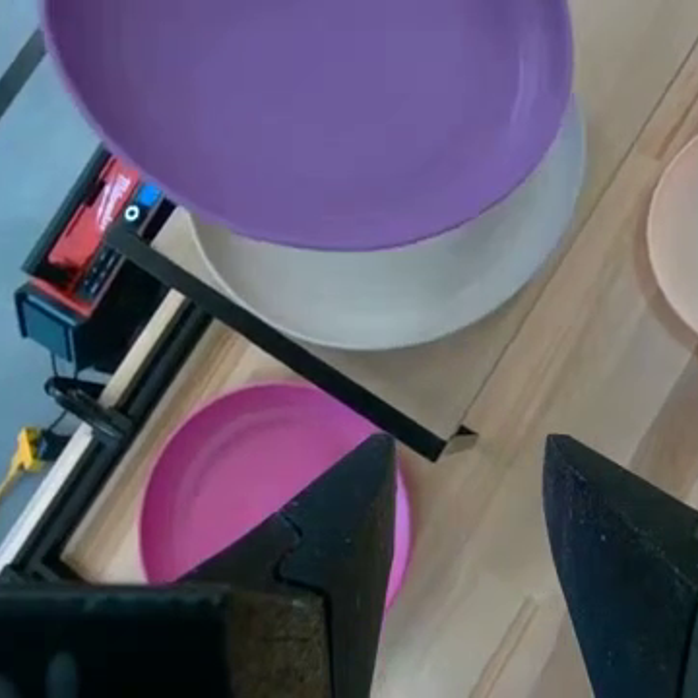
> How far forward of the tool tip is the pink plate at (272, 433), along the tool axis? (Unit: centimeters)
The pink plate at (272, 433): 31.8 cm.
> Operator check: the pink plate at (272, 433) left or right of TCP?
My answer: left.
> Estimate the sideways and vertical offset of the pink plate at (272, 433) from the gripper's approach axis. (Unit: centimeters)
Go 12.1 cm to the left and 15.7 cm down.
